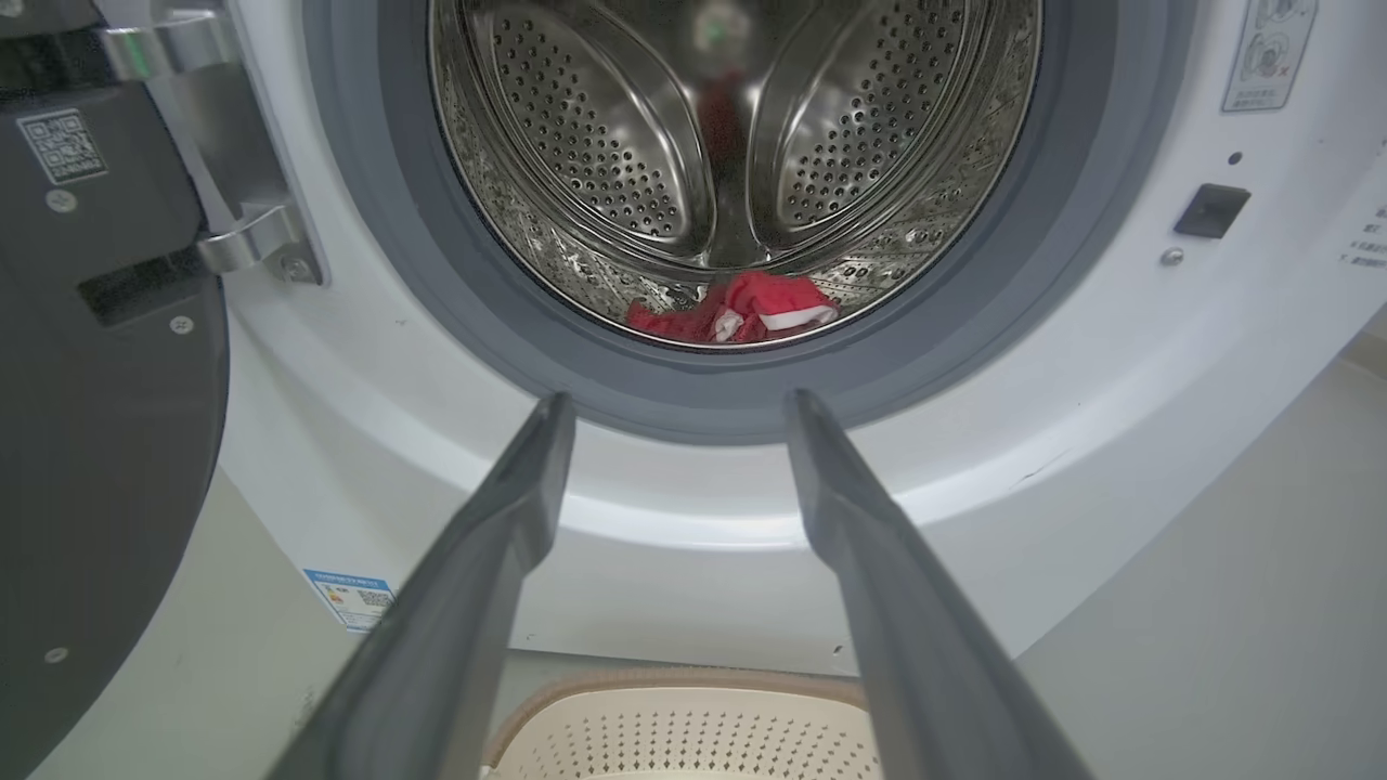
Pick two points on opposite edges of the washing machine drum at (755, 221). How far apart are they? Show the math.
Physical size ≈ 33.6 cm
Edges: (367, 221), (1120, 221)
Apparent size = 1120 − 367 = 753 px
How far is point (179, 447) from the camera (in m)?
0.229
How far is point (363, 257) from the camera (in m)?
0.260
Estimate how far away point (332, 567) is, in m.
0.418
